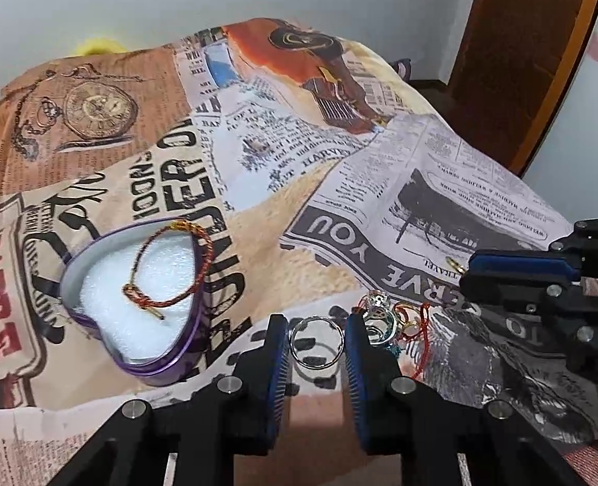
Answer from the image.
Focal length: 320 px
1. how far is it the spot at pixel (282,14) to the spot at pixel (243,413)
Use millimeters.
approx 1547 millimetres
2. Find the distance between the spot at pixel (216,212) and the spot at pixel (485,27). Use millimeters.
Roughly 2104 millimetres.
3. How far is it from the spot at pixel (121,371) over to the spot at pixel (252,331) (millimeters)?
Best guess: 95 millimetres.
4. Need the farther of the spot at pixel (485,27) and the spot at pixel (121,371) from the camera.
The spot at pixel (485,27) is deeper.
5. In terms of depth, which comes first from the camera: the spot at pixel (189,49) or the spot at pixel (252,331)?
The spot at pixel (252,331), it seems.
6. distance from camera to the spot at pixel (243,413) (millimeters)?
Roughly 72 millimetres.
